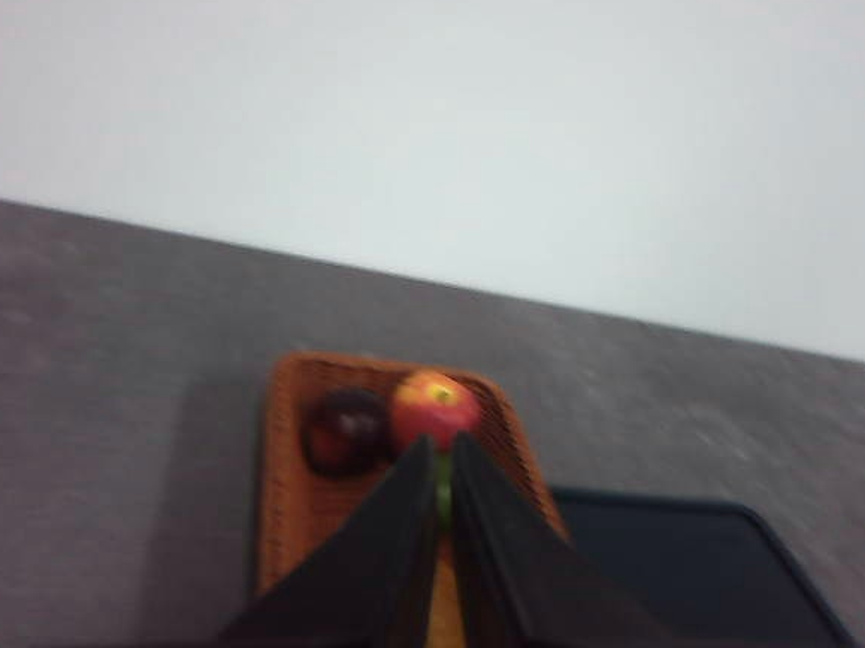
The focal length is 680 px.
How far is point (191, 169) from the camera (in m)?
0.740
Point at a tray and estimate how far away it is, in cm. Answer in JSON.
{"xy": [305, 506], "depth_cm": 46.6}
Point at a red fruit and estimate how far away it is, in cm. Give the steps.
Location: (435, 405)
Edges: (392, 411), (480, 411)
Apparent size = 480 − 392 = 88 px
Actual size ≈ 6.7 cm
Depth = focal length × actual size / apparent size = 680 × 6.7 / 88 = 51.8 cm
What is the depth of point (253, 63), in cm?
69.6
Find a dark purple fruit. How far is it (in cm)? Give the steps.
Location: (345, 432)
Edges: (345, 388), (345, 475)
Apparent size = 475 − 388 = 87 px
Actual size ≈ 6.2 cm
Depth = focal length × actual size / apparent size = 680 × 6.2 / 87 = 48.5 cm
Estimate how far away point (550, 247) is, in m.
0.878
